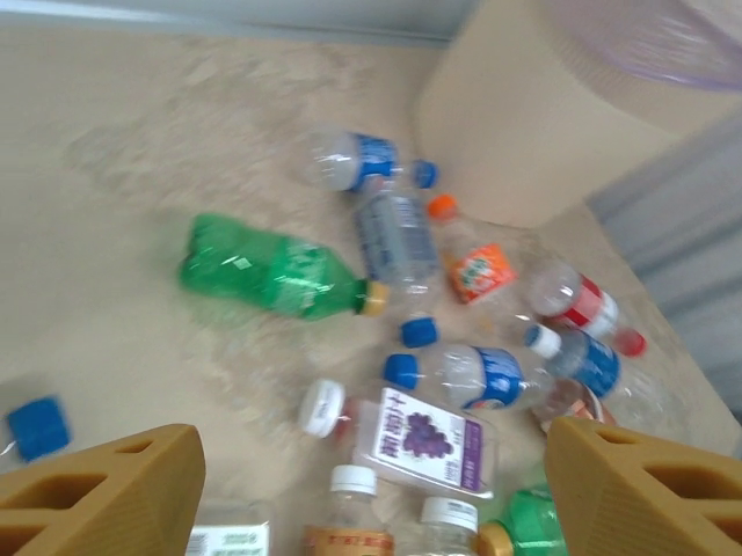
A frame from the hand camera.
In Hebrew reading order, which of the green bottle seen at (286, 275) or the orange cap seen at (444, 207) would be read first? The orange cap.
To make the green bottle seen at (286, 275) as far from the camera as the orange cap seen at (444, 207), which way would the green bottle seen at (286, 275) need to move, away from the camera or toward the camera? Away from the camera.
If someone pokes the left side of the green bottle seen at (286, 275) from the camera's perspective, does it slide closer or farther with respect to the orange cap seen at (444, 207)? Closer.
